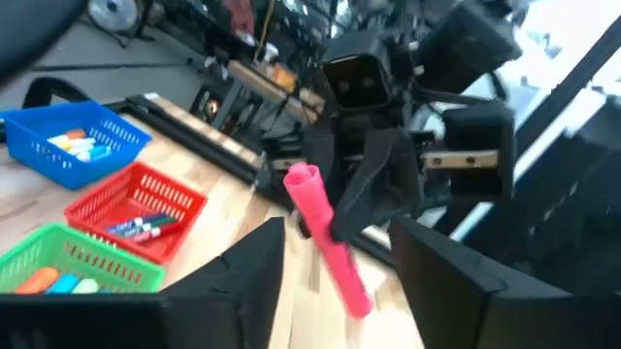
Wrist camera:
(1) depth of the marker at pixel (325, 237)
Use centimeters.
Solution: 17.3
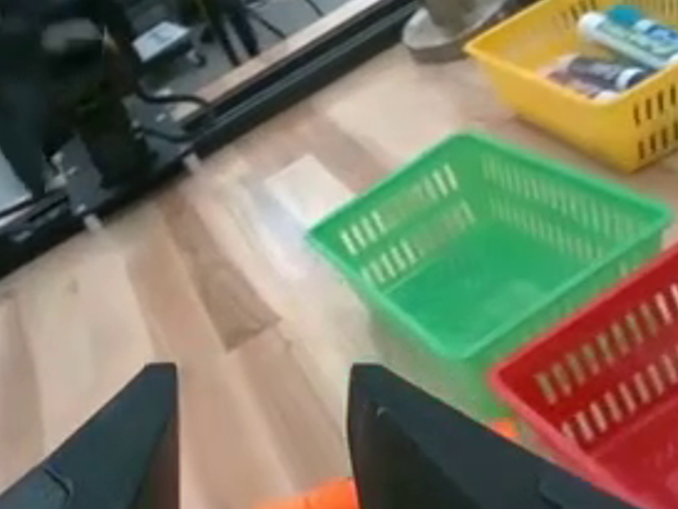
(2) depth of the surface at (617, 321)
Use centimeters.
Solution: 33.5
